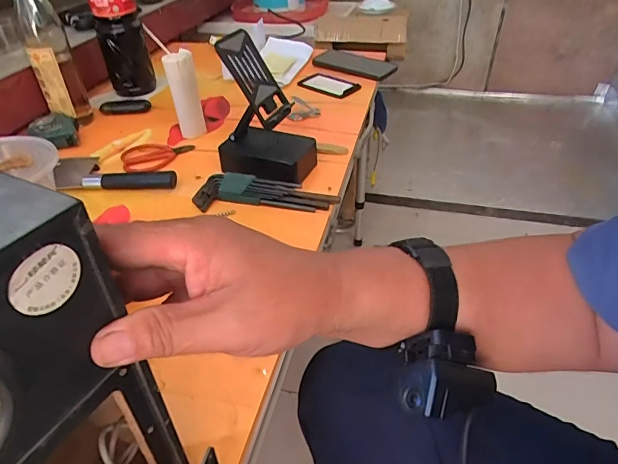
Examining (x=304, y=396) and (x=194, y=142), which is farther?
(x=194, y=142)

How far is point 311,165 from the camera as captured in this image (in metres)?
0.623

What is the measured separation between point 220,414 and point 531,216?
1.227 meters

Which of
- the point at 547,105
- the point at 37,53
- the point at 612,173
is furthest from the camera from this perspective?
the point at 547,105

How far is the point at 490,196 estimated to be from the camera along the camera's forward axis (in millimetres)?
1364

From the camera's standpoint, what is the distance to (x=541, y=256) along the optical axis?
297mm

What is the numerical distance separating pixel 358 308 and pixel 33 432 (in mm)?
156

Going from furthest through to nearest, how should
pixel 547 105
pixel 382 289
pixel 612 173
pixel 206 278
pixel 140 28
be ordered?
pixel 547 105 > pixel 612 173 > pixel 140 28 > pixel 382 289 > pixel 206 278

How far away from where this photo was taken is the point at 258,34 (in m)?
0.998

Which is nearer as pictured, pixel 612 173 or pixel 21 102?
pixel 21 102

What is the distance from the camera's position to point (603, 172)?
135.7 centimetres

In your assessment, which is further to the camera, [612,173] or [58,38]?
[612,173]

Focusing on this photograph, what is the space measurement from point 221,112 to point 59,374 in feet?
2.093

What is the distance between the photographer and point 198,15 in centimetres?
118.0

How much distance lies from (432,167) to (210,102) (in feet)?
2.929

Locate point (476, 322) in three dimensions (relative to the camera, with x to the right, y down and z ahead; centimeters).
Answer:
(10.3, 5.5, 27.1)

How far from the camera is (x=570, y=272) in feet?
0.947

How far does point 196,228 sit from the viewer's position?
215mm

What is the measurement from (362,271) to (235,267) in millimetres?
72

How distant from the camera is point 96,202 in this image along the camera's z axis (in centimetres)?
56.5

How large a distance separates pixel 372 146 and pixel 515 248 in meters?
1.192

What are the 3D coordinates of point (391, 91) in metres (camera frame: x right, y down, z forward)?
(0.348, -0.593, 1.865)

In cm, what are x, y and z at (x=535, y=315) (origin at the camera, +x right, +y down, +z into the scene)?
(14.2, 5.3, 27.8)
